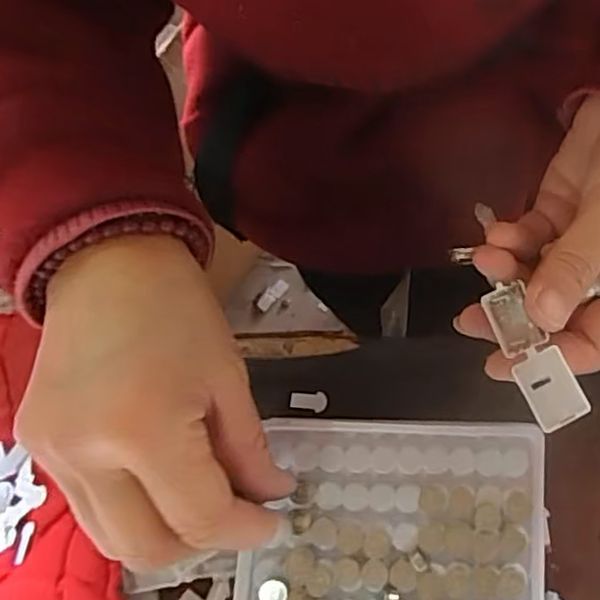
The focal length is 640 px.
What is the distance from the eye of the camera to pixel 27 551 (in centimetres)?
33.8

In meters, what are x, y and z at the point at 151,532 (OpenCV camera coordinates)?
(-0.043, 0.076, 0.242)

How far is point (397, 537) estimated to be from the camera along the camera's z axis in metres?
0.285

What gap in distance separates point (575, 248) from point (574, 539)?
154mm

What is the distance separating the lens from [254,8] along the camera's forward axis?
0.904 ft

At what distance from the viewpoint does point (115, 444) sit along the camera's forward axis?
22.3 cm

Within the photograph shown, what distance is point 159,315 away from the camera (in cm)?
24.5

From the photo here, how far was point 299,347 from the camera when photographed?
1.105 feet

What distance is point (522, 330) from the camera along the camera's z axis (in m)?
0.238

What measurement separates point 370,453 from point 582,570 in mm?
115

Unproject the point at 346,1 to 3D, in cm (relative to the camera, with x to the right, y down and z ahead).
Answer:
(2.2, -12.5, 26.3)

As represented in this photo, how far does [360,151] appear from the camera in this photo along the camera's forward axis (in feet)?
1.364

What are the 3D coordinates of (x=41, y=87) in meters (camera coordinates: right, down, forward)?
(-0.092, -0.084, 0.279)

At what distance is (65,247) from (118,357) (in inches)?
1.85

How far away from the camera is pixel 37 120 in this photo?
272 millimetres
